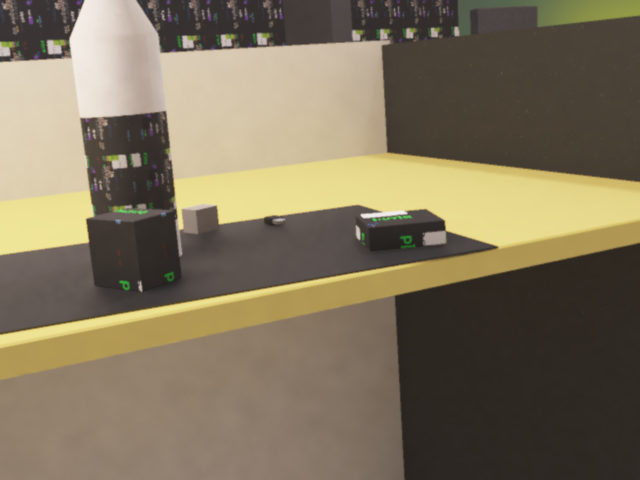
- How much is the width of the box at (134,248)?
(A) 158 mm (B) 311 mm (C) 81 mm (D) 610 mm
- C
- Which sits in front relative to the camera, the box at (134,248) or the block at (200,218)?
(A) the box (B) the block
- A
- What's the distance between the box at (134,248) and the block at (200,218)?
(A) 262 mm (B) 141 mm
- A
